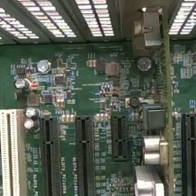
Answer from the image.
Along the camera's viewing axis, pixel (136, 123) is 204 mm out.
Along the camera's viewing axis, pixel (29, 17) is 159 mm out.
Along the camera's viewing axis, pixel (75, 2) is 137 mm out.
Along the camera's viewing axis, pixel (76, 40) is 205 mm out.
